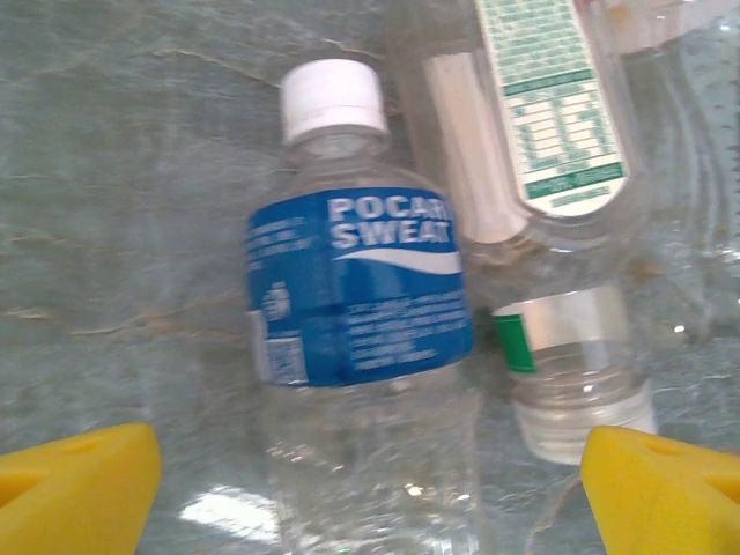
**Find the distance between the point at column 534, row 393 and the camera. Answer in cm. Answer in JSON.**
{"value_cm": 14.2}

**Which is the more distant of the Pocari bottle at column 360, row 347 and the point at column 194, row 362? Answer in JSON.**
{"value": "point at column 194, row 362"}

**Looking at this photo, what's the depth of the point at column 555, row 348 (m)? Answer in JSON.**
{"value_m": 0.138}

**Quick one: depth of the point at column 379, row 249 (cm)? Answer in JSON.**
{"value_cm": 11.0}

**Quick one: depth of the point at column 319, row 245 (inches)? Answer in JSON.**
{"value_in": 4.3}

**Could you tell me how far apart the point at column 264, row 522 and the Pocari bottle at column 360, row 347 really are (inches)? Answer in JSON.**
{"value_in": 3.8}

